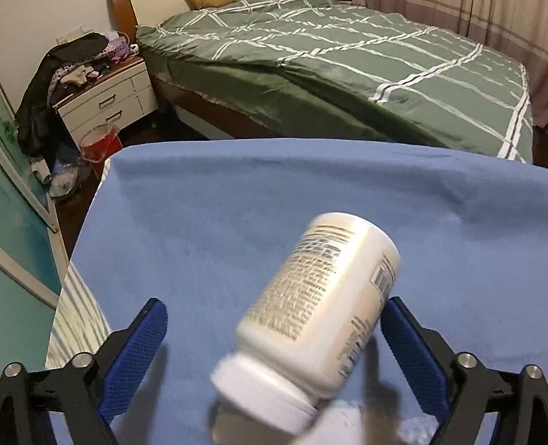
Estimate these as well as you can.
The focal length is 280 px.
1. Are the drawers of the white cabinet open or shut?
The drawers are shut.
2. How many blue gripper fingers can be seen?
Two blue gripper fingers can be seen.
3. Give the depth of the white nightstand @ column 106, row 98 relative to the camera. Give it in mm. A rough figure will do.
The white nightstand @ column 106, row 98 sits about 1260 millimeters away.
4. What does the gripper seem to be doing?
Picking up or placing a bottle
